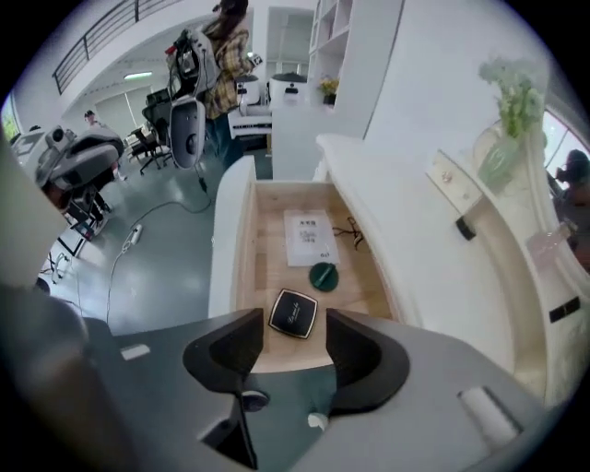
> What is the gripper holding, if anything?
The gripper does not appear to be holding anything; its jaws are open above the drawer.
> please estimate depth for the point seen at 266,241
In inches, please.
~10.9 inches
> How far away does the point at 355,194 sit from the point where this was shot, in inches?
~8.0 inches
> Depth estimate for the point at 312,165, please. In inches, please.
~37.5 inches
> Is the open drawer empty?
No, there are several items in it, including a sheet of paper.
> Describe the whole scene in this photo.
A dark gripper is positioned over an open wooden drawer in a white piece of furniture, with a few small items and a sheet of paper inside. To the right are a white tabletop, a vase of greenery and a mirror. Behind is a bright room with robotic equipment, office chairs and a person in a plaid shirt.
